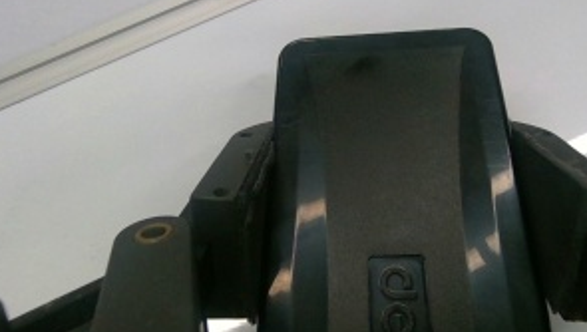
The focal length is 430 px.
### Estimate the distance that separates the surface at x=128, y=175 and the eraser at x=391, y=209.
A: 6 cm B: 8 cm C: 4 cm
B

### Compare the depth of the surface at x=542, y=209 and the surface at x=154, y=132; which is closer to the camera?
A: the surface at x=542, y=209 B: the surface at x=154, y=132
A

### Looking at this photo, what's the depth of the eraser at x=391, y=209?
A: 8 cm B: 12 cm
A

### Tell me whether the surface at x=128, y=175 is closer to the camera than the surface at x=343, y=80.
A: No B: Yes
A

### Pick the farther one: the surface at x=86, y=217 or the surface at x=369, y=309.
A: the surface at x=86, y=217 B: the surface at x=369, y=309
A

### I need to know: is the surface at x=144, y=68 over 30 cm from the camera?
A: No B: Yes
A

